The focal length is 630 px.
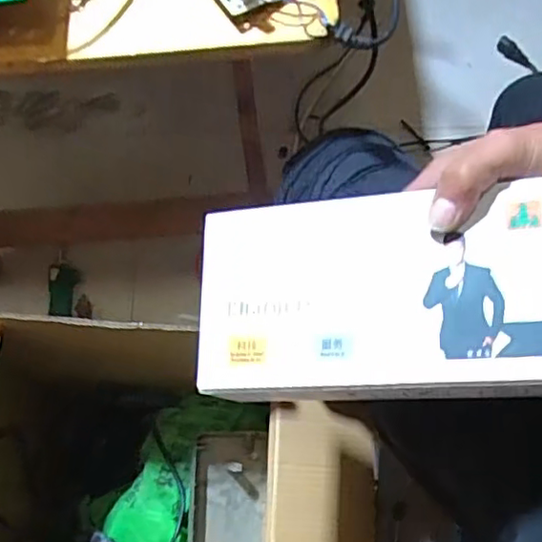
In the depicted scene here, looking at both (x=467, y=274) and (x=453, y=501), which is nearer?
(x=467, y=274)

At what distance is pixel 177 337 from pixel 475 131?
2.308 feet

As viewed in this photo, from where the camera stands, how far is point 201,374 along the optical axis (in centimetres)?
39.1

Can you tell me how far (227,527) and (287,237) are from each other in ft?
1.458

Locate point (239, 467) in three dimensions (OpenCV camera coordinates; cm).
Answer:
(-3.4, 22.1, 69.8)

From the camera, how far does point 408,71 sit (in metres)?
1.072

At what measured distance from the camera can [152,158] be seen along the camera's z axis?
1034mm

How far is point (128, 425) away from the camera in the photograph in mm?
791

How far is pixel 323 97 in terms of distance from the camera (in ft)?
3.413

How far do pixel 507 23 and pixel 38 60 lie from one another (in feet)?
3.910

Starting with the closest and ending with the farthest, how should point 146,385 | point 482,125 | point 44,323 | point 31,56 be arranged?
point 31,56 < point 44,323 < point 146,385 < point 482,125

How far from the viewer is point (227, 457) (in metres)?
0.708

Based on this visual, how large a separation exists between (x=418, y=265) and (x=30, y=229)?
70.0cm

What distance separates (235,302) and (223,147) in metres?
0.677

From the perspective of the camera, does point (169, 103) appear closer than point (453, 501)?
No

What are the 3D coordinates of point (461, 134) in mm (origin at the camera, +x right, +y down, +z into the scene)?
(320, -228, 1051)

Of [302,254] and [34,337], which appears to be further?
[34,337]

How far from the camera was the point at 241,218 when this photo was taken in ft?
1.351

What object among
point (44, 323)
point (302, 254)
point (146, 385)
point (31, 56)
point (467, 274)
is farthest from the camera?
point (146, 385)

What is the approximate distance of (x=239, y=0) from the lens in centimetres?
45.1

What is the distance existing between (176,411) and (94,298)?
0.861ft

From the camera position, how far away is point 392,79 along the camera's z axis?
1072mm

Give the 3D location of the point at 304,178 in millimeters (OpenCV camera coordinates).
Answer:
(28, -73, 512)
